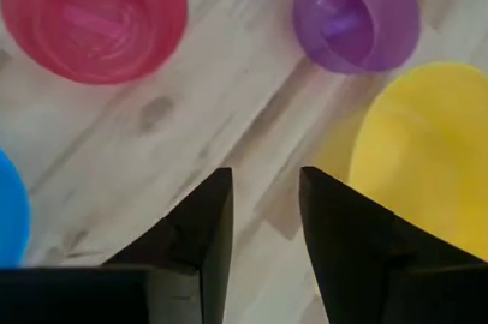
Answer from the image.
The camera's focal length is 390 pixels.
Q1. Suppose you trimmed away the right half of the picture. Would most of the yellow bowl at (450, 166) remain?
A1. no

Q2. After exchanging the two side halves of this picture, would the right half contain the purple bowl at (356, 7)?
A2. no

